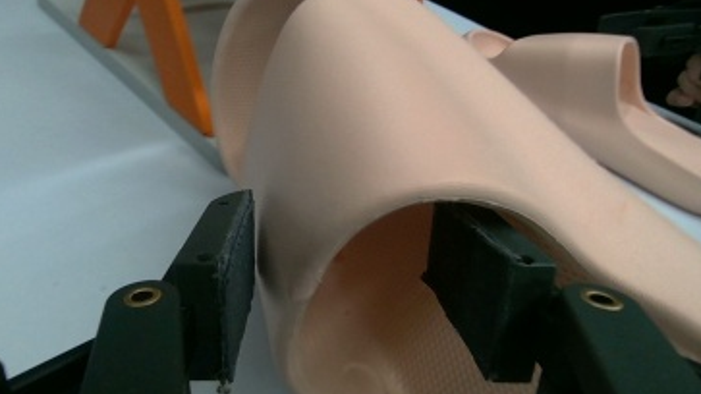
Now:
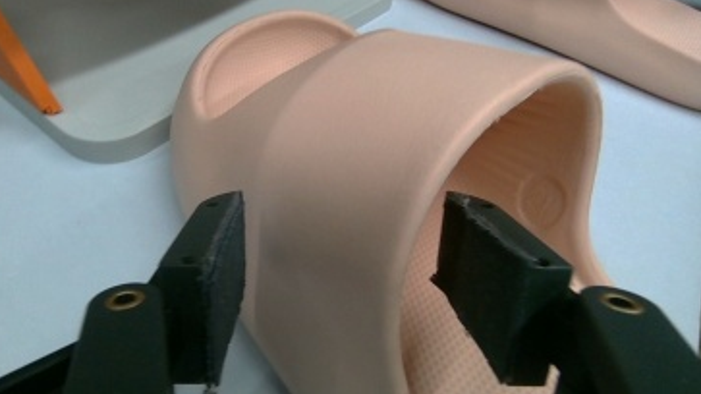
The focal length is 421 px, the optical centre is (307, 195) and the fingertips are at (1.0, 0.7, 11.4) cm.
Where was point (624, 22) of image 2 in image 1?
[636, 137]
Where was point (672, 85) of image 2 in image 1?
[679, 193]
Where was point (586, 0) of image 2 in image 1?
[602, 114]
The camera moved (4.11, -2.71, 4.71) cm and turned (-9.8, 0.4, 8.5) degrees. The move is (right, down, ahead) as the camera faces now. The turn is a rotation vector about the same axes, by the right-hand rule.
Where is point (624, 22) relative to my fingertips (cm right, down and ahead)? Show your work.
Match in image 1: (636, 137)
Lens distortion: small, but the point shifts too little to triangulate reliably
Depth: about 25.0 cm
Right of the camera: about 19.1 cm
Down from the camera: about -10.4 cm
From the fingertips = (right, down, depth) - fingertips = (19.1, -10.4, 25.0) - (1.0, 0.7, 11.4) = (18.1, -11.1, 13.6) cm
Is that point where the fingertips would close? no
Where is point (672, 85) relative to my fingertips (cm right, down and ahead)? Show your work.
Match in image 1: (679, 193)
Lens distortion: small
With the camera's turn undone = (679, 193) rotated by (9.8, -0.4, -8.5) degrees = (674, 64)
Shift in y = 64 - 85 = -21 px
Pixels from centre = 64 - 195 = -131 px
Depth = (focal length * move down - pixels from centre * move ahead) / shift = (421 * (-2.71) - (-131) * 4.71) / (-21) = (-1140.91 - (-617.01)) / (-21) = -523.9 / (-21) = 24.9 cm
Right of the camera: about 21.9 cm
Down from the camera: about -6.6 cm
From the fingertips = (right, down, depth) - fingertips = (21.9, -6.6, 24.9) - (1.0, 0.7, 11.4) = (20.9, -7.3, 13.5) cm
Is that point where the fingertips would close? no
